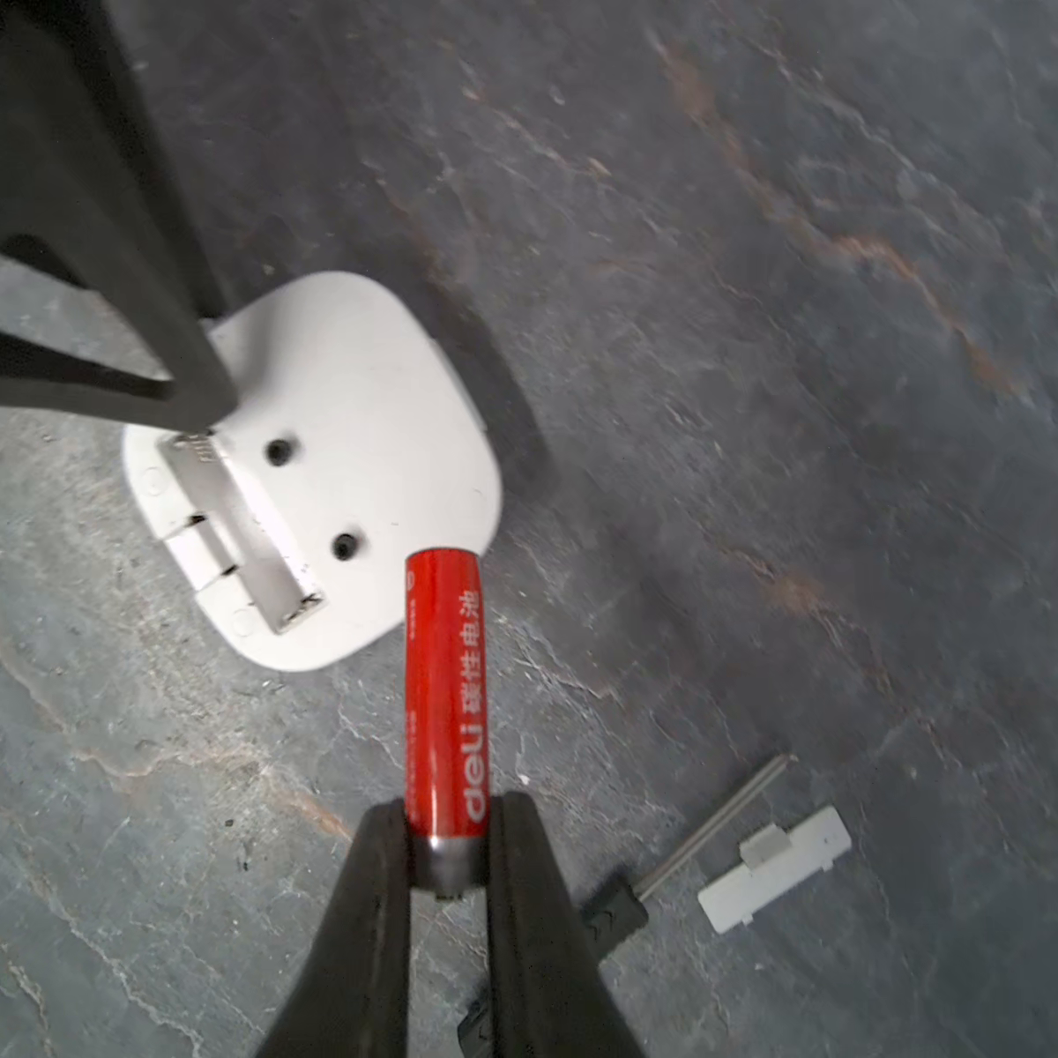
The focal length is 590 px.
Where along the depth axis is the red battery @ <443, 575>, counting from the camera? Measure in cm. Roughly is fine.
9 cm
